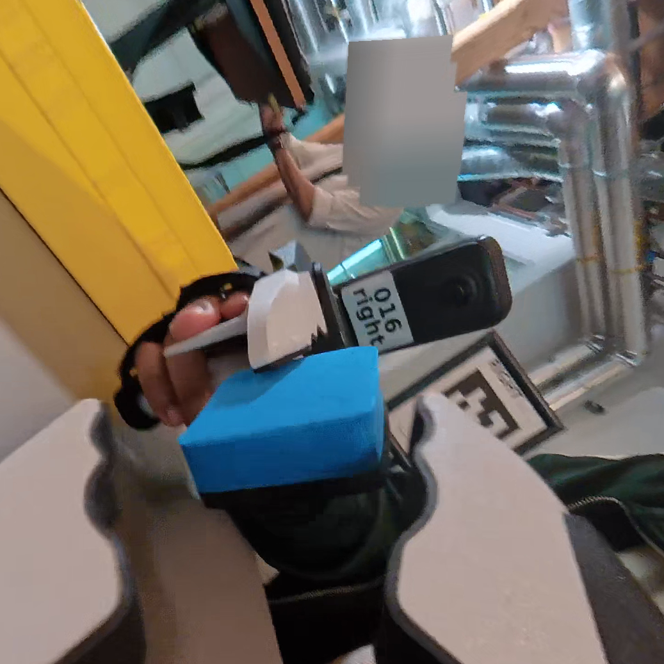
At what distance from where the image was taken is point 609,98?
2.577 m

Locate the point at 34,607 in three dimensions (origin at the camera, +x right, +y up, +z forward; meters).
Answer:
(-0.042, -0.038, 0.062)

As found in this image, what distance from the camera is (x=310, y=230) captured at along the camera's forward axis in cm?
220.8

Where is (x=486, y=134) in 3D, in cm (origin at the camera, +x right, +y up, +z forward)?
(92.1, 116.0, 372.5)

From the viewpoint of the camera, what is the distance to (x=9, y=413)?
7.15 inches

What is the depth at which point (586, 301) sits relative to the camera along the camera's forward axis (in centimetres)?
333.3

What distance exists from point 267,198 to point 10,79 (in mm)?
2066

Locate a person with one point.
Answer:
(324, 201)

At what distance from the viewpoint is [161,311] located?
37.8 centimetres

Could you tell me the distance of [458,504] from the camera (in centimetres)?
9.0

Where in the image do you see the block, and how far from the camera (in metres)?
(284, 427), 0.118 metres

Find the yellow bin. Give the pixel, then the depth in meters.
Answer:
[25,95], 0.313 meters

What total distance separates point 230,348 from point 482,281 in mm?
128

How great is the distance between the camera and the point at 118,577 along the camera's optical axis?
0.068 metres

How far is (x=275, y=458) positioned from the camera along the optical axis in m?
0.120
